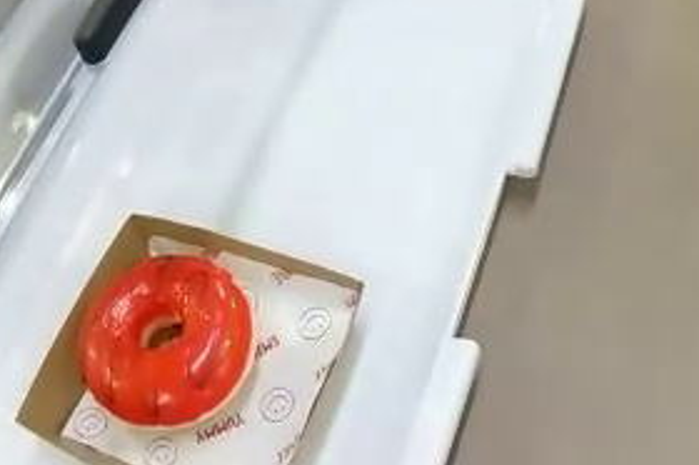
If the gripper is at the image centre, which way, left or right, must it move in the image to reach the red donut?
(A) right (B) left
(B)

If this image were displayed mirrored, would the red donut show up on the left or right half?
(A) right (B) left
(A)

